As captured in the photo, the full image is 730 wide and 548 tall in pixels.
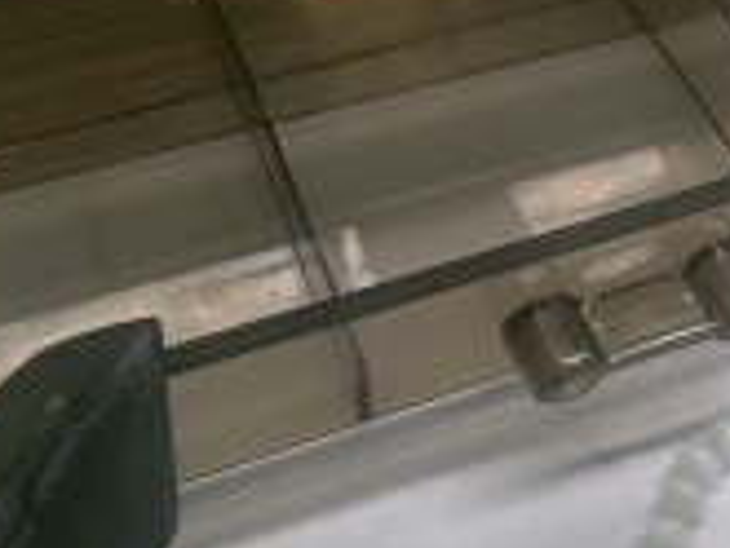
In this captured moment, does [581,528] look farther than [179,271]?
No

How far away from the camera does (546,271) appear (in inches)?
4.26

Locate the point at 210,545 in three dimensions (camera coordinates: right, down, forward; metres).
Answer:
(-0.019, 0.035, 0.121)

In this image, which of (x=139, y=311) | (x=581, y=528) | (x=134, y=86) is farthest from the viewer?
(x=134, y=86)

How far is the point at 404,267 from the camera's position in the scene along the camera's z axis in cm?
14.5

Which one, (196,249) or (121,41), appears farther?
(121,41)

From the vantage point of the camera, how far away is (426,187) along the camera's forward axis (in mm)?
153

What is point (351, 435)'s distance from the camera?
12.9cm

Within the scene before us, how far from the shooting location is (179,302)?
143mm

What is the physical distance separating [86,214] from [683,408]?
0.094 meters

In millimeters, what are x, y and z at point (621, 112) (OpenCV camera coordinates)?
(43, -27, 161)

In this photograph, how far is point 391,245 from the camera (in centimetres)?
14.7

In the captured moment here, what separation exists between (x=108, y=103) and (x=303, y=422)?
0.235ft

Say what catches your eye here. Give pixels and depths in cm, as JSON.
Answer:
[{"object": "small bar handle", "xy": [643, 311], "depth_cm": 11.7}]

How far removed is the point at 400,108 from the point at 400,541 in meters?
0.075

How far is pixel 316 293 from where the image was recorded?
0.141 m

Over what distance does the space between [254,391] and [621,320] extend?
0.148ft

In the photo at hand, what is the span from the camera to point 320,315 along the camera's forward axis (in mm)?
103
